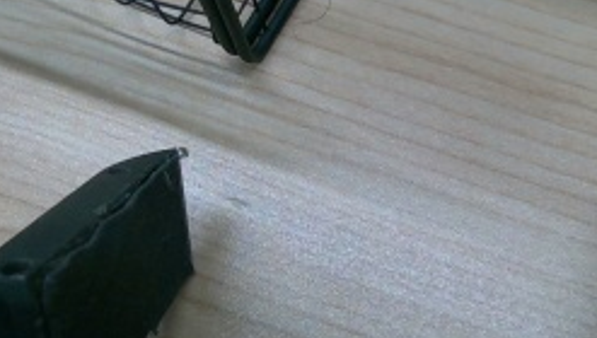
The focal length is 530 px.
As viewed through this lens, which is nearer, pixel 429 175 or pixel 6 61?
pixel 429 175

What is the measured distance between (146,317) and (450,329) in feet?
0.165

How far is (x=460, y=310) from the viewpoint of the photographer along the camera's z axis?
93 millimetres

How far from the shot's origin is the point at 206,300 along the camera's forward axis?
0.332ft

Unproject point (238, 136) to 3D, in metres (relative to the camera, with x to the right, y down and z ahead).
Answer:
(-0.012, -0.007, 0.113)

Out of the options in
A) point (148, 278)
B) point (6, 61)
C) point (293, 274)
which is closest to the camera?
point (148, 278)

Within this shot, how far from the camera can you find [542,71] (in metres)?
0.108

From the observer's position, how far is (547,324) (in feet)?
0.294

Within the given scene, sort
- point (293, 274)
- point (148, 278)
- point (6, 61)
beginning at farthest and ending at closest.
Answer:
1. point (6, 61)
2. point (293, 274)
3. point (148, 278)

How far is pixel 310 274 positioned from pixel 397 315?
1.8cm

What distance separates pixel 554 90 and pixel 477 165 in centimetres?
2.5

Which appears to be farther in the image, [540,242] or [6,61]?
[6,61]

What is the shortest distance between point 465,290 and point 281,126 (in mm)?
50

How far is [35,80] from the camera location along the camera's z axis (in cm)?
12.6

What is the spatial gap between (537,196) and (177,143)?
0.244ft

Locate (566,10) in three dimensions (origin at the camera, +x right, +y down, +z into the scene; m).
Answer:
(0.062, -0.037, 0.113)

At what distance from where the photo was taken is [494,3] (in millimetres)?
116

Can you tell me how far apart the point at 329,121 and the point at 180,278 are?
4.2cm

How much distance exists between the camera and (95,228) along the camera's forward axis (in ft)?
0.221

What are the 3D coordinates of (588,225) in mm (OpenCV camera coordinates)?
(56, 11, 94)

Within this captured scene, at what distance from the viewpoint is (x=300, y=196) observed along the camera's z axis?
10.6 centimetres

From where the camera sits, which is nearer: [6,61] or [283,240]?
[283,240]

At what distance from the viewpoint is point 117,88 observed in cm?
12.2
